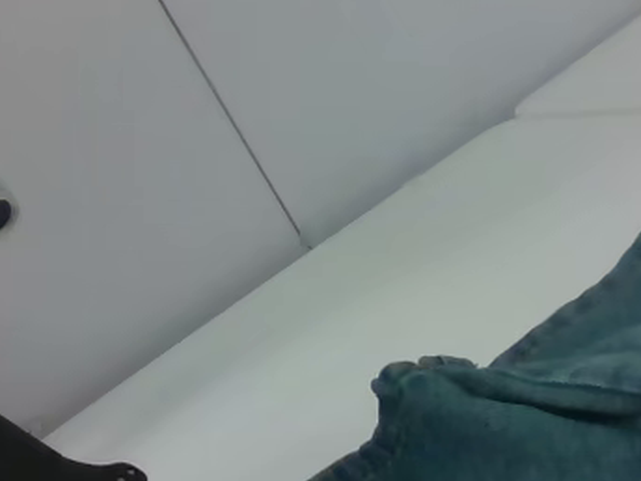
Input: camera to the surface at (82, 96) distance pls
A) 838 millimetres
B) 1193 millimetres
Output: A)
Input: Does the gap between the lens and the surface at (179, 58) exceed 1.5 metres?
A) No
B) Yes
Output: A)
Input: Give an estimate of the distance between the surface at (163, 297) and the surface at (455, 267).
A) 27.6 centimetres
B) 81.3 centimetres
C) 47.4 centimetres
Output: A)
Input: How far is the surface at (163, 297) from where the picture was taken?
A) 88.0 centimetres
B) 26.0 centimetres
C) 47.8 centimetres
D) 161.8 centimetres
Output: A)
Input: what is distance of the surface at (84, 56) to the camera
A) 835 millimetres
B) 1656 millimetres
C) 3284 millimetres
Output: A)
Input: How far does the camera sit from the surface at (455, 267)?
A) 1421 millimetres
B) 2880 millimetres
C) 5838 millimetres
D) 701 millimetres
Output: D)
